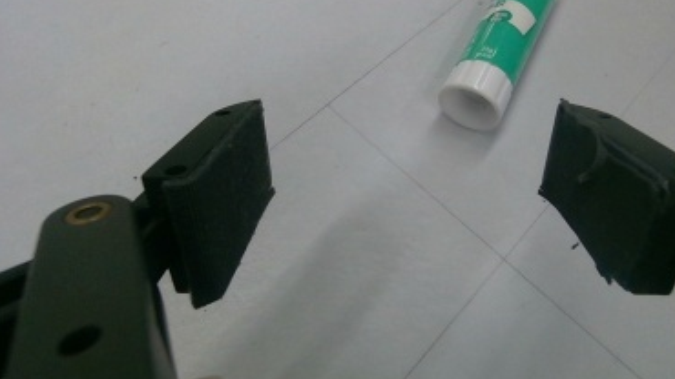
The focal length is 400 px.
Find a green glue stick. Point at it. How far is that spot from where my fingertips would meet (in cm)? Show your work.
Where the fingertips would meet: at (398, 147), depth ≈ 10.8 cm
Green glue stick: at (477, 92), depth ≈ 14.3 cm
Ahead = object depth - fingertip depth = 14.3 - 10.8 = 3.5 cm
Right of the fingertips ≈ 3.0 cm
Down from the fingertips ≈ -2.2 cm
Distance = √(ahead² + right² + down²) = √(3.5² + 3.0² + (-2.2)²) = 5.1 cm
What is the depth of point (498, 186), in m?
0.15
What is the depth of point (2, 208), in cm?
14.6
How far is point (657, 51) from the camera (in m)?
0.18
